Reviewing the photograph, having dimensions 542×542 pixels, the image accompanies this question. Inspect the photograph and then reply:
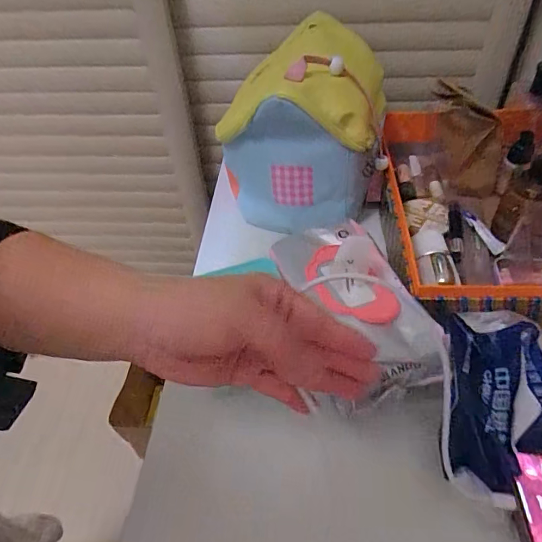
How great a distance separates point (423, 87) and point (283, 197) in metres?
0.422

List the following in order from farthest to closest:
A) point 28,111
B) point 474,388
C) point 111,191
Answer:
point 111,191 → point 28,111 → point 474,388

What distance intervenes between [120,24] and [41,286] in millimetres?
592

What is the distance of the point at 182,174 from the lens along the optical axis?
844mm

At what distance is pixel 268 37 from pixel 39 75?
0.410 metres

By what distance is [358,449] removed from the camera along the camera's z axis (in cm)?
36.2

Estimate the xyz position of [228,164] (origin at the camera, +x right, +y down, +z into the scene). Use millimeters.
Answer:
(-53, -135, 552)

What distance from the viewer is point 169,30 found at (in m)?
0.659

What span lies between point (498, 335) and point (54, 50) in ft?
2.584

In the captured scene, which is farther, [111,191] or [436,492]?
[111,191]

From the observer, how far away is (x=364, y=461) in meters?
0.358

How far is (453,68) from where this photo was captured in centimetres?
74.7

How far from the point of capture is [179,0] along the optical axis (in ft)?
2.103

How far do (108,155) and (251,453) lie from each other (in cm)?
69.7

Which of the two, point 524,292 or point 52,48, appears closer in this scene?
point 524,292

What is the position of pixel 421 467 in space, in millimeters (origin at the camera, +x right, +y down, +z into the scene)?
(119, 155, 344)

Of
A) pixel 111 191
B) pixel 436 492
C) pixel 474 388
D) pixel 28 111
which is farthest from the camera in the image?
pixel 111 191

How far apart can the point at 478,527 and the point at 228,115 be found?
0.726 metres

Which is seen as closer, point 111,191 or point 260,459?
point 260,459

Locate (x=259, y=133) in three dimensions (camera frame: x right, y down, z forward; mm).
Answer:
(-13, -158, 497)

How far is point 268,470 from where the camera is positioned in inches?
14.29

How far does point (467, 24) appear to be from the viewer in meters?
0.700

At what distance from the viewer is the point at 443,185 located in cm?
59.8
